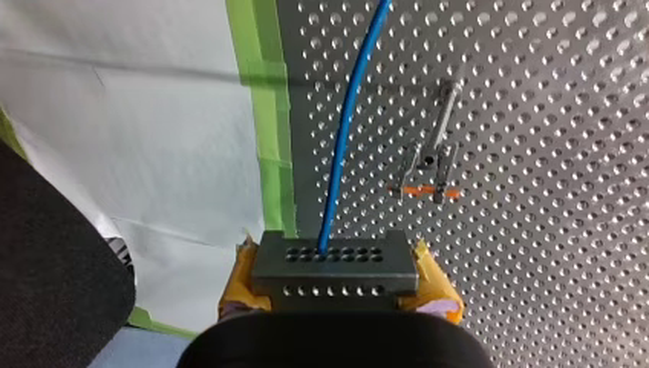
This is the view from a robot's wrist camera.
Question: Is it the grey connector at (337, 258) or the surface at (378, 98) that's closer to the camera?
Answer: The grey connector at (337, 258) is nearer.

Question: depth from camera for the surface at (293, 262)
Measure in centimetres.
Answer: Looks like 11.9 centimetres.

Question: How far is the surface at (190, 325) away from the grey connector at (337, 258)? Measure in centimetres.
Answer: Somewhere around 69.1 centimetres.

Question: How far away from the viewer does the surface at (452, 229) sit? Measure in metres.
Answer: The camera is 0.470 metres from the surface at (452, 229).

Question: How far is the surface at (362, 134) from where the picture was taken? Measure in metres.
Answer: 0.444 metres or so.

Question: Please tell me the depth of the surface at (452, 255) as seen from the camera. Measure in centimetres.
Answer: About 48.8 centimetres.

